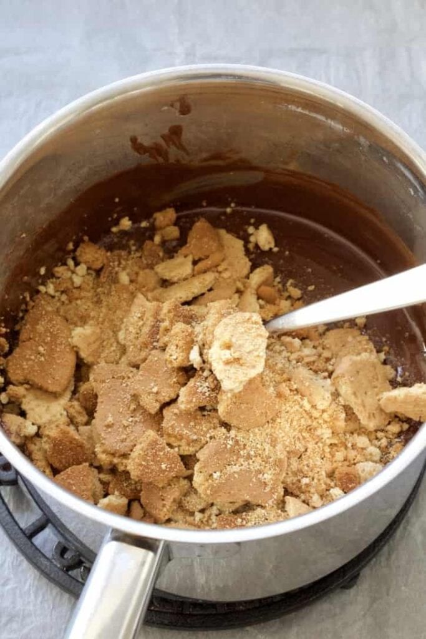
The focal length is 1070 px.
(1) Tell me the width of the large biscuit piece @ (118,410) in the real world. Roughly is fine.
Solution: about 1 inch
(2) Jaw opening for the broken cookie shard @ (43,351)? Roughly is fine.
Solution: about 1 inch
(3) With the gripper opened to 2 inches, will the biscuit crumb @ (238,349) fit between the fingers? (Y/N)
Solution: Y
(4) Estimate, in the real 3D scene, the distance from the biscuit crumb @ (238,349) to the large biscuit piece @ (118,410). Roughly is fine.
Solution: about 2 inches
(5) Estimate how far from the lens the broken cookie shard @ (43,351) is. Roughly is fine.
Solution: about 18 inches
